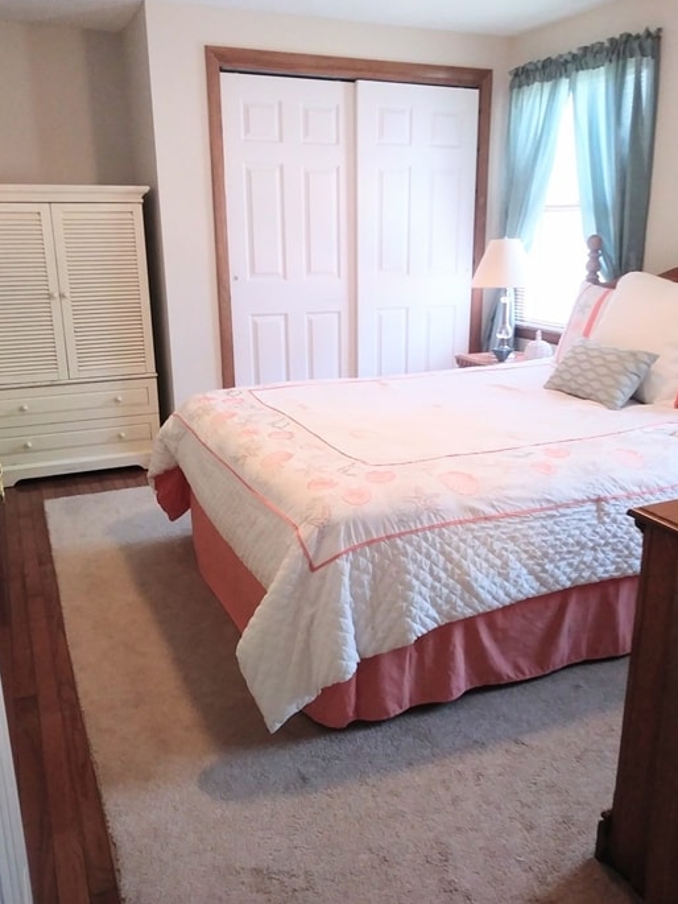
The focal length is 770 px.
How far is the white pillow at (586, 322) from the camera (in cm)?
362.1
